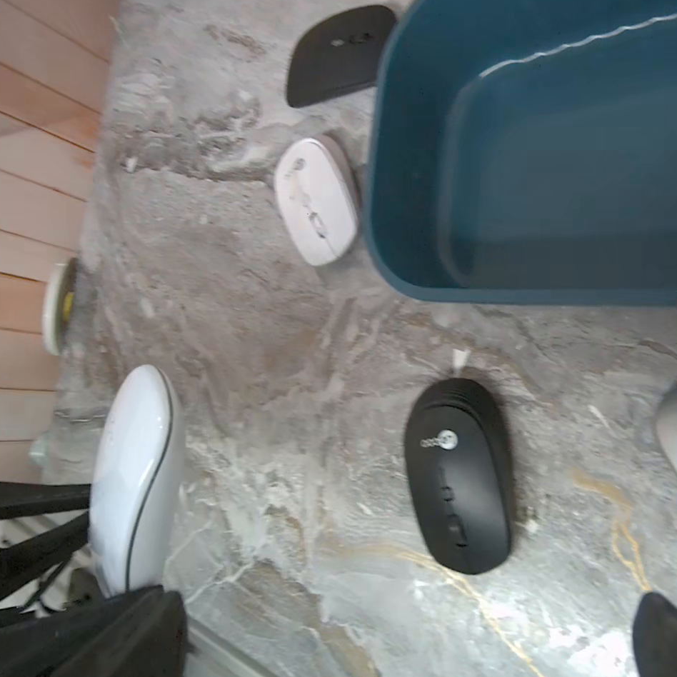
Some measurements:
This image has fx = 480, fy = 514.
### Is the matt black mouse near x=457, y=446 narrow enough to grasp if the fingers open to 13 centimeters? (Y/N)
Y.

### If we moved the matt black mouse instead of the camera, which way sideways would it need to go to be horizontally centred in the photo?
Left.

